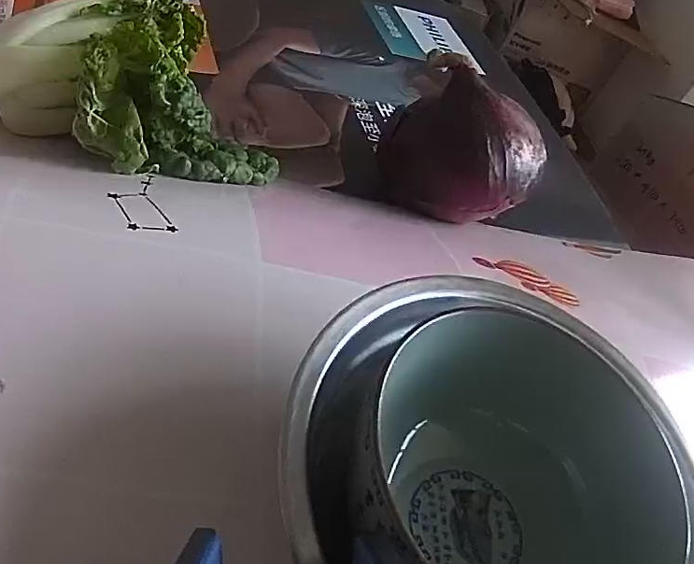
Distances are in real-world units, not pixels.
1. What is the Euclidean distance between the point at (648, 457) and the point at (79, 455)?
18.4 cm
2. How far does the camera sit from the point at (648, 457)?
21.3 cm
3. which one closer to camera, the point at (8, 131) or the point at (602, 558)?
the point at (602, 558)
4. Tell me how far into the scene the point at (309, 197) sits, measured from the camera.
36.8 cm
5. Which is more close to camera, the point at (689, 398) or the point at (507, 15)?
the point at (689, 398)
